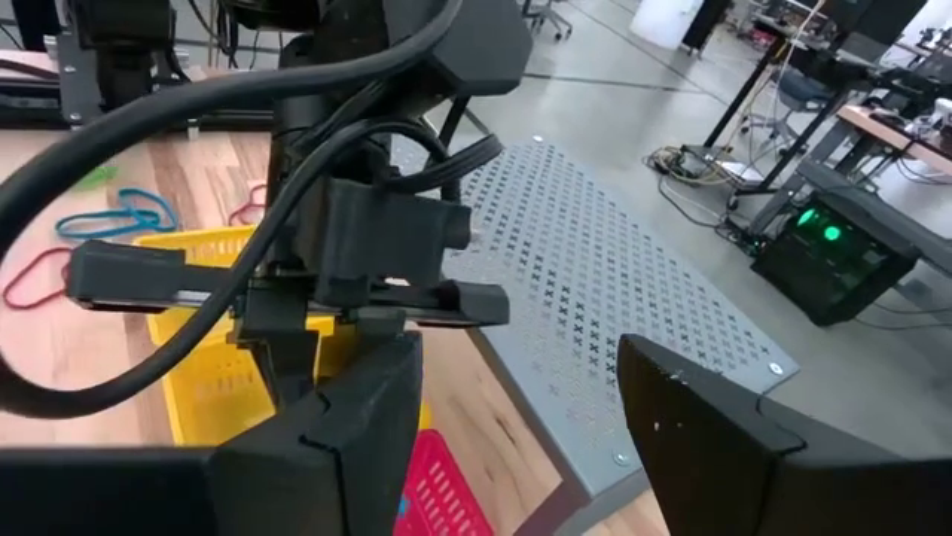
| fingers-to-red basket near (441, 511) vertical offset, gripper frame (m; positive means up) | -0.21 |
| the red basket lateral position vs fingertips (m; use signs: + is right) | -0.03 |
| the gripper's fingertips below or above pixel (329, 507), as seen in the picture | above |
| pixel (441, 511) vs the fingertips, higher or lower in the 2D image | lower |
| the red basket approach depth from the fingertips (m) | 0.15 |
